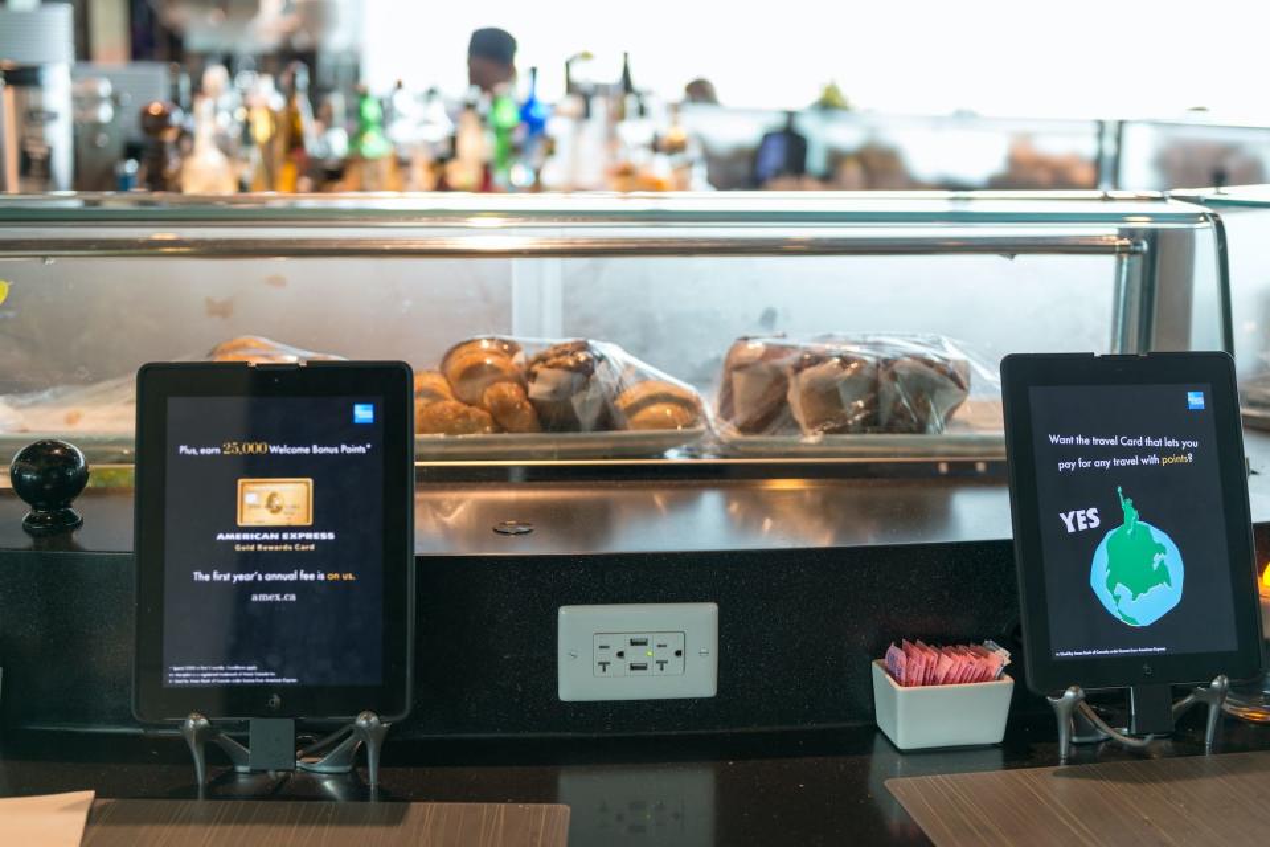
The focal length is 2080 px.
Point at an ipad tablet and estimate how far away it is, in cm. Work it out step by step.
Pixel: (274, 541)
Endpoints: (269, 716), (279, 367)
Size in pixels = sqrt((279 - 269)^2 + (716 - 367)^2) = 349 px
Physical size: about 24.1 cm
Depth = focal length * physical size / size in pixels = 2080 * 24.1 / 349 = 143.6 cm
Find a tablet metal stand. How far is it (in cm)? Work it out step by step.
Pixel: (282, 747)
Endpoints: (187, 744), (382, 747)
Size in pixels = sqrt((382 - 187)^2 + (747 - 744)^2) = 195 px
Physical size: about 13.6 cm
Depth = focal length * physical size / size in pixels = 2080 * 13.6 / 195 = 145.1 cm
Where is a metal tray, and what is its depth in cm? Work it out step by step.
Pixel: (888, 446)
Endpoints: (726, 449), (1004, 433)
Size in pixels = sqrt((1004 - 726)^2 + (449 - 433)^2) = 278 px
Physical size: about 22.6 cm
Depth = focal length * physical size / size in pixels = 2080 * 22.6 / 278 = 169.1 cm
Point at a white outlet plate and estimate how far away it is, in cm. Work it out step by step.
Pixel: (617, 635)
Endpoints: (557, 654), (717, 649)
Size in pixels = sqrt((717 - 557)^2 + (654 - 649)^2) = 160 px
Physical size: about 11.5 cm
Depth = focal length * physical size / size in pixels = 2080 * 11.5 / 160 = 149.5 cm
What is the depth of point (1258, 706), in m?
1.56
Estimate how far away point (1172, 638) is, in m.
1.50
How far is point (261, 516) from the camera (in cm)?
143.7
